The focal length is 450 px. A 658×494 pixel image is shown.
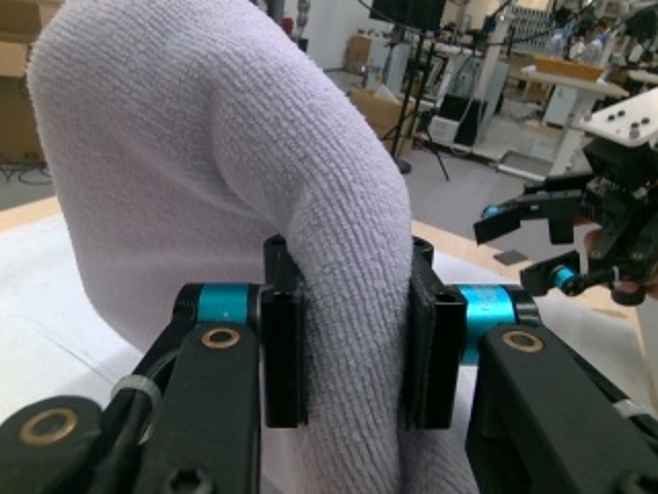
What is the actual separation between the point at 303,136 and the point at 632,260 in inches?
11.76

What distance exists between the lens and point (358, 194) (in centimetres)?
8.5

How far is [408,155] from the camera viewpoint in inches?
123.66

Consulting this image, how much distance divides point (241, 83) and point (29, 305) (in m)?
0.293

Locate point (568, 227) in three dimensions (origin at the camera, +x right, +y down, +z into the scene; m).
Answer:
(0.191, -0.016, 0.368)

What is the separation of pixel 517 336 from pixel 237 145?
6.1cm

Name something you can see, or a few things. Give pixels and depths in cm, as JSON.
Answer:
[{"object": "thick towel", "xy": [216, 186], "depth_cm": 9.7}]

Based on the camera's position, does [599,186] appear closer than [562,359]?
No

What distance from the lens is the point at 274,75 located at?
0.086m

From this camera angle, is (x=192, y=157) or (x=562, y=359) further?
(x=192, y=157)

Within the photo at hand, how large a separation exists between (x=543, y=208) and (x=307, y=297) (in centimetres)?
33.5

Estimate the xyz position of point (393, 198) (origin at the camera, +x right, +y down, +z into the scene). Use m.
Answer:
(0.013, -0.010, 0.089)

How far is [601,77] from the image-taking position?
9.475 ft

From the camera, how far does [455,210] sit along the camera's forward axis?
7.858 ft

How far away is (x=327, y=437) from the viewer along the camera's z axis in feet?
0.274

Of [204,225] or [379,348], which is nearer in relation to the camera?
[379,348]

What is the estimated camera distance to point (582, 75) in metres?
2.854

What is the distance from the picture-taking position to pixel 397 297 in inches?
3.32
